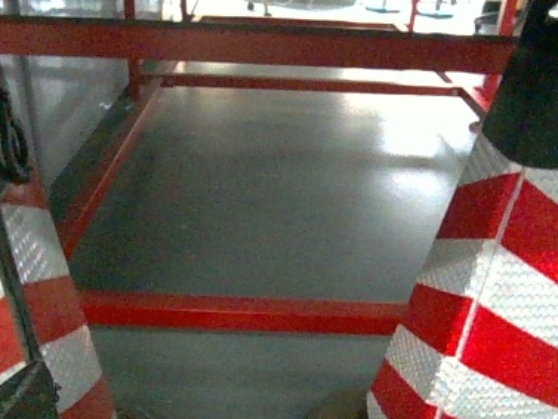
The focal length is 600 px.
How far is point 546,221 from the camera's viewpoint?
0.530 meters

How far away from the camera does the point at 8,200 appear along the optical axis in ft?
1.454

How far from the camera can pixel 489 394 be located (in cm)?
59.0

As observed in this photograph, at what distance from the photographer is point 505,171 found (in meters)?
0.531

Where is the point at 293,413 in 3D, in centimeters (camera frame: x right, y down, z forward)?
(2.2, 31.3, 89.3)

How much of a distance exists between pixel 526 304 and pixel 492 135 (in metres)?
0.160

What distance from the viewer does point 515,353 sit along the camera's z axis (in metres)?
0.575

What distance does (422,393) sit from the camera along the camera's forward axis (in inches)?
24.37

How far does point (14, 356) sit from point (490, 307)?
41.8 cm

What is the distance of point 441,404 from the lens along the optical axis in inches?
23.60

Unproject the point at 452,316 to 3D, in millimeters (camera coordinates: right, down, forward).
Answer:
(169, 105, 584)

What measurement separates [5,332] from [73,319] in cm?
11.8

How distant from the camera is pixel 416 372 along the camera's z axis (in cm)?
64.7

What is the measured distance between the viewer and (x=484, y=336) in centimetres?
56.8

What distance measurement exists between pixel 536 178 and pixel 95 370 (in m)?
0.472

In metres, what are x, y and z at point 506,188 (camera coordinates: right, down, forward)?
(0.198, -0.017, 0.528)

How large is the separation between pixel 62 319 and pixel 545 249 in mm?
439
